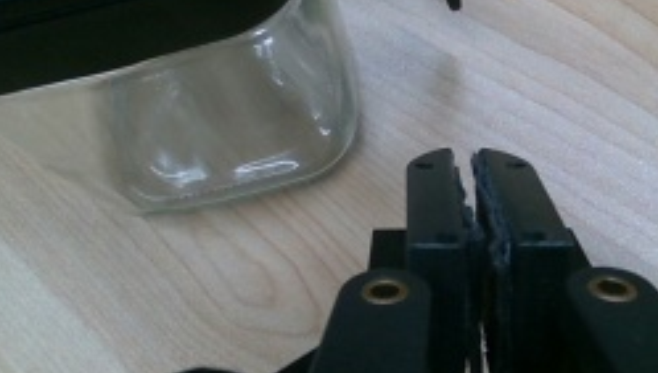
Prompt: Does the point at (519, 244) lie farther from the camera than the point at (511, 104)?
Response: no

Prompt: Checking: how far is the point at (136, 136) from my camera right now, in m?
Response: 0.174 meters

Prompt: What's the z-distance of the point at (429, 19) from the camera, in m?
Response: 0.170 meters

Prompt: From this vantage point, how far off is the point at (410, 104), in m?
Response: 0.161 meters

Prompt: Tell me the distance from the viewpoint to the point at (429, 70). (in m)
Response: 0.164 meters

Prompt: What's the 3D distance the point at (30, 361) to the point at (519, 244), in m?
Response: 0.133 meters

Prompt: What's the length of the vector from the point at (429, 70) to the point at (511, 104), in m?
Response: 0.026 meters

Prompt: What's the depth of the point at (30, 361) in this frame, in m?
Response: 0.157 meters

